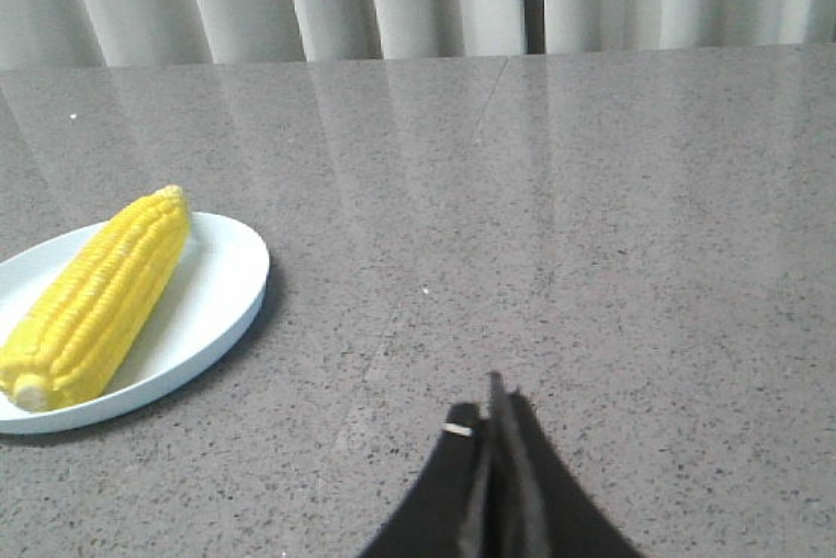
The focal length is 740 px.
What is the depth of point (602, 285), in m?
0.41
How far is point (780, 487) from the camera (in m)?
0.29
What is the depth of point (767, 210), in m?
0.46
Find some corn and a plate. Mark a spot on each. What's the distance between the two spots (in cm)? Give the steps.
Corn: at (62, 354), depth: about 34.5 cm
Plate: at (209, 301), depth: about 42.9 cm
Gap across the image: about 4.1 cm
Depth gap = 42.9 - 34.5 = 8.4 cm
Distance = sqrt(gap across the image^2 + depth gap^2) = sqrt(4.1^2 + 8.4^2) = 9.3 cm
